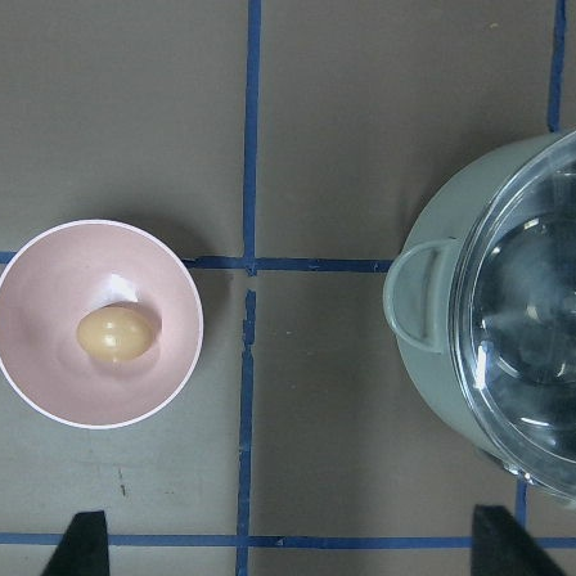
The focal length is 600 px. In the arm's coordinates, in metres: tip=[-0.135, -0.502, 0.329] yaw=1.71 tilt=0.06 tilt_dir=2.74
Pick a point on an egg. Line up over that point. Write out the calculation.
Egg: pixel (115, 334)
Going straight down, the gripper lands at: (244, 356)
Gap right in the picture: about -0.098 m
Gap up in the picture: about 0.025 m
Picture right, in the arm's axes = (cos(yaw), sin(yaw)) = (cos(1.71), sin(1.71)) = (-0.139, 0.990)
Picture up, in the arm's axes = (-sin(yaw), cos(yaw)) = (-0.990, -0.139)
Move = gap right * picture right + gap up * picture up = -0.098 * (-0.139, 0.990) + 0.025 * (-0.990, -0.139) = (-0.011, -0.100) m
Target = tip + move = (-0.135, -0.502) + (-0.011, -0.100) = (-0.146, -0.602) m
Length of the move = sqrt((-0.011)^2 + (-0.100)^2) = 0.101 m
Lined up to begin with (within 0.02 m)? 0.101 >= 0.02, so no
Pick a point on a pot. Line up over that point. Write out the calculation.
Pot: pixel (428, 310)
Going straight down, the gripper lands at: (244, 356)
Gap right in the picture: about 0.113 m
Gap up in the picture: about 0.043 m
Picture right, in the arm's axes = (cos(yaw), sin(yaw)) = (cos(1.71), sin(1.71)) = (-0.139, 0.990)
Picture up, in the arm's axes = (-sin(yaw), cos(yaw)) = (-0.990, -0.139)
Move = gap right * picture right + gap up * picture up = 0.113 * (-0.139, 0.990) + 0.043 * (-0.990, -0.139) = (-0.058, 0.106) m
Target = tip + move = (-0.135, -0.502) + (-0.058, 0.106) = (-0.193, -0.396) m
Length of the move = sqrt((-0.058)^2 + 0.106^2) = 0.121 m
Lined up to begin with (within 0.02 m)? 0.121 >= 0.02, so no
